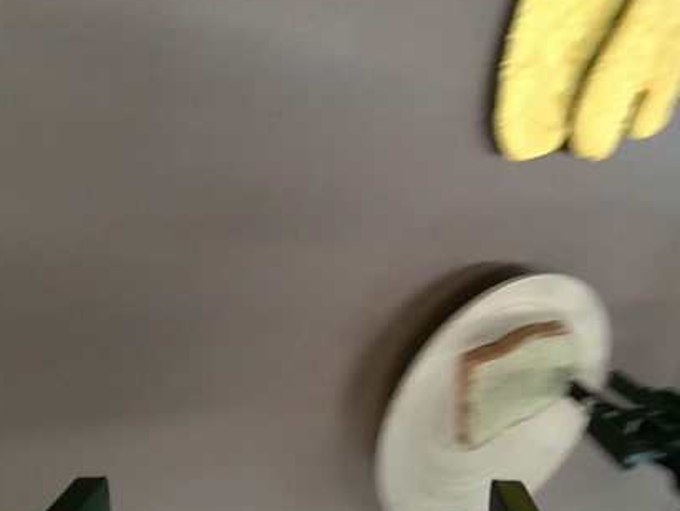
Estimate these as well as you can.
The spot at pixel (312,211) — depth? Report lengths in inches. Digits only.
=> 19.3
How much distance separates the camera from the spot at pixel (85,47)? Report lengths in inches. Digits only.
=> 14.6
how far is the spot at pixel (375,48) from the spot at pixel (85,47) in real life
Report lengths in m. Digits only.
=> 0.202
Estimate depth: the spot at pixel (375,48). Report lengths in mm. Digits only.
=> 471
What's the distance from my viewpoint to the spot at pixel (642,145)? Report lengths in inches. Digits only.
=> 26.8
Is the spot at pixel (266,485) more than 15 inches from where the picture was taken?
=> yes
